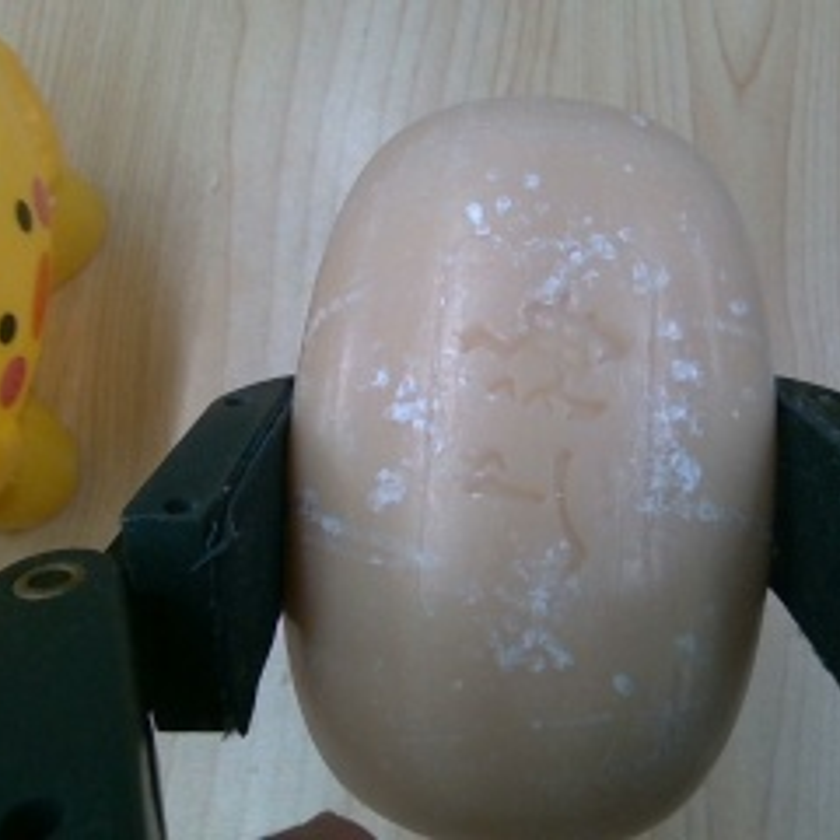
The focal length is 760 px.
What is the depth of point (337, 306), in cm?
8.4
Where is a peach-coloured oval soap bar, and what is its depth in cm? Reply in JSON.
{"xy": [533, 456], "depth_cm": 7.5}
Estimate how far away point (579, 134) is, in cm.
8.6
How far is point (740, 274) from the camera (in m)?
0.084
